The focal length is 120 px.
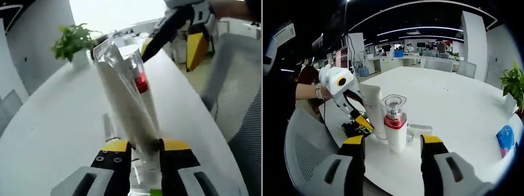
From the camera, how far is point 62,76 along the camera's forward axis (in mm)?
847

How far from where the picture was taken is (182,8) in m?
0.151

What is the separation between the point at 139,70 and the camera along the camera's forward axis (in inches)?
5.17

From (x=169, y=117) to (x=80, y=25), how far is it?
3.156 feet

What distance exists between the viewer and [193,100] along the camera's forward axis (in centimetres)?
25.6

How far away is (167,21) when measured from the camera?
17.2 centimetres

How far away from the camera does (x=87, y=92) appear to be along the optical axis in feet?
1.492

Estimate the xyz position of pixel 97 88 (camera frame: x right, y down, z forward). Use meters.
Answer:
(-0.132, -0.036, 0.462)

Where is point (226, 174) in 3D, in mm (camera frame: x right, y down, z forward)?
(137, 121, 107)

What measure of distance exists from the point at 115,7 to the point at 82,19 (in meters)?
0.642

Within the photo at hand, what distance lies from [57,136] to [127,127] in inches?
12.40

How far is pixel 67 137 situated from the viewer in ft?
0.927

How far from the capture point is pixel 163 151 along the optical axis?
0.086 meters

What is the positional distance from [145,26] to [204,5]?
2011mm

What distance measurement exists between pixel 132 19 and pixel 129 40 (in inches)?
51.05

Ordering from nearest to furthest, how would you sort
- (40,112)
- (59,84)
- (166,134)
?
(166,134), (40,112), (59,84)

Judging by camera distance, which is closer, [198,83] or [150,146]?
[150,146]

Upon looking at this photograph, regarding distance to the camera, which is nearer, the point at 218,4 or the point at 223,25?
the point at 218,4

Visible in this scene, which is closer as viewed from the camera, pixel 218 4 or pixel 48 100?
pixel 218 4

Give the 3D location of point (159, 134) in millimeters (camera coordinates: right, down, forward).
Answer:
(55, 71, 217)

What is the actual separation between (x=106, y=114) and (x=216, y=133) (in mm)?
235

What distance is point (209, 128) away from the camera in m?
0.183

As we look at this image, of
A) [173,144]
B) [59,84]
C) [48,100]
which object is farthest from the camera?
[59,84]
